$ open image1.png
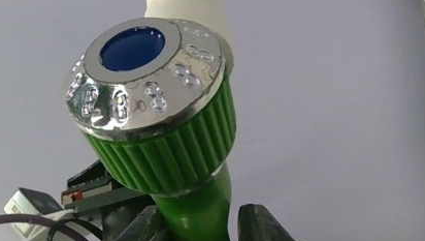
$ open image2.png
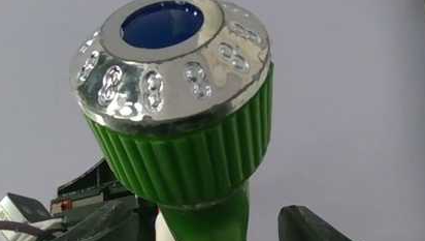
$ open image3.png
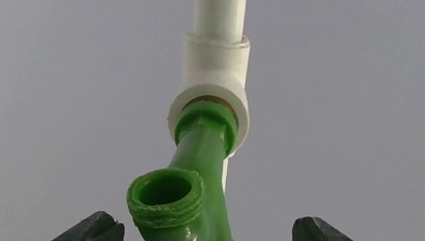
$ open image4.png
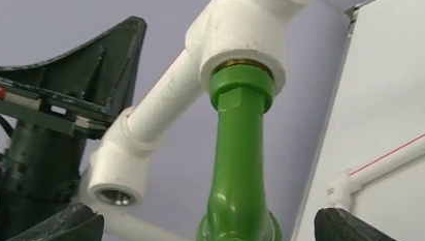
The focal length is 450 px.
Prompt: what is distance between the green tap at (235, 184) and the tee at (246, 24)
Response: about 69 mm

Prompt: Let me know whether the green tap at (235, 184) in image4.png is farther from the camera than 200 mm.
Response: no

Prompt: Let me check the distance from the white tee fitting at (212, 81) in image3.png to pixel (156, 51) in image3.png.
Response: about 451 mm

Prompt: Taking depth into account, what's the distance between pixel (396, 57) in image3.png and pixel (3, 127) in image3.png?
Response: about 571 mm

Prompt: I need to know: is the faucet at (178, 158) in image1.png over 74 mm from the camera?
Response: yes

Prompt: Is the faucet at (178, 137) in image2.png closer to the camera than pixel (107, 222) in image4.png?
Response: yes

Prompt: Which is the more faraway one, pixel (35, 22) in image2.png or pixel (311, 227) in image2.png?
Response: pixel (35, 22) in image2.png

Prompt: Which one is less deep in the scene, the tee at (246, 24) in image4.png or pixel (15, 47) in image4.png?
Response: the tee at (246, 24) in image4.png

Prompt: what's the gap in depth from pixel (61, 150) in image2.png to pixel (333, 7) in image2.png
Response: about 126 mm

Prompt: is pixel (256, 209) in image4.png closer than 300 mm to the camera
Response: yes

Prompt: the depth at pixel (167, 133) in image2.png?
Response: about 82 mm

